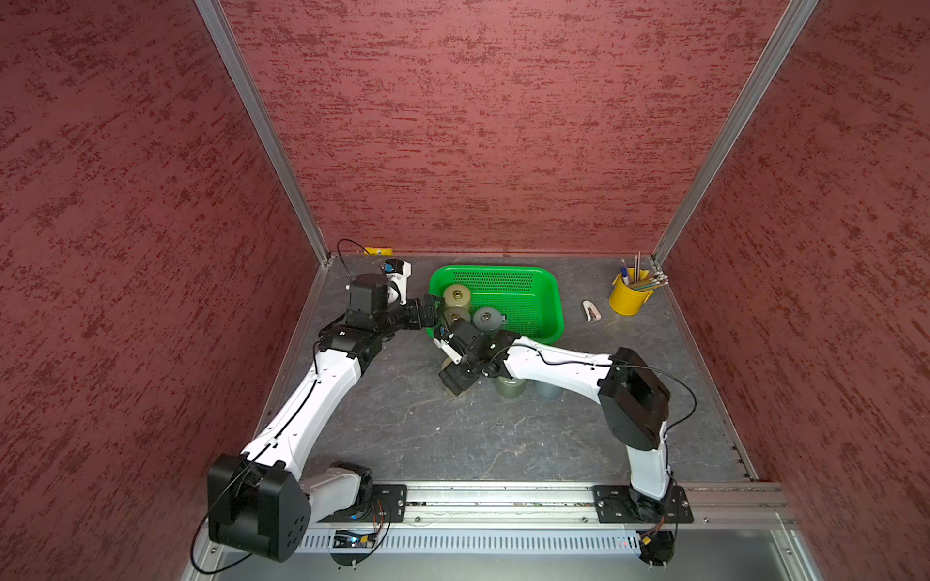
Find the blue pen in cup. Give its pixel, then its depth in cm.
(624, 273), 103.2 cm
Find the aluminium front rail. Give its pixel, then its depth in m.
(502, 507), 0.768 m
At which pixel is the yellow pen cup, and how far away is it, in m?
(629, 298), 1.031 m
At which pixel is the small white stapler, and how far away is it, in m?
(588, 306), 1.072 m
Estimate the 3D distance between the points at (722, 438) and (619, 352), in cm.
57.3
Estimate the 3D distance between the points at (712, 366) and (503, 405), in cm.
61.7
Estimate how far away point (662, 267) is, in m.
1.27
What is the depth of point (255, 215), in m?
0.89
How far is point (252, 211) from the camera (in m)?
0.88
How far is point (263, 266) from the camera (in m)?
0.93
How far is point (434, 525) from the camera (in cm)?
73.1
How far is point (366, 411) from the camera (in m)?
0.89
